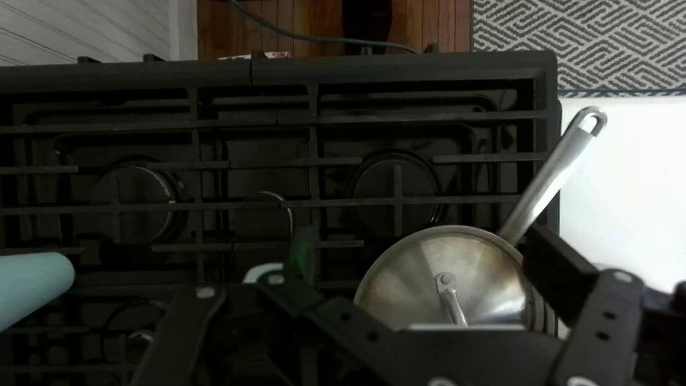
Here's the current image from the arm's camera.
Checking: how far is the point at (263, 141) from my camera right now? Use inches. It's roughly 20.9 in from the lens.
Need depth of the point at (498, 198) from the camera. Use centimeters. The depth is 48.8 cm.
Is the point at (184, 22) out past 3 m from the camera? no
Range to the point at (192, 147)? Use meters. Around 0.534 m.
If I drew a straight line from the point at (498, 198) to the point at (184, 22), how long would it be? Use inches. About 50.0 in.
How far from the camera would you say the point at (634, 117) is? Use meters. 0.510 m, roughly.
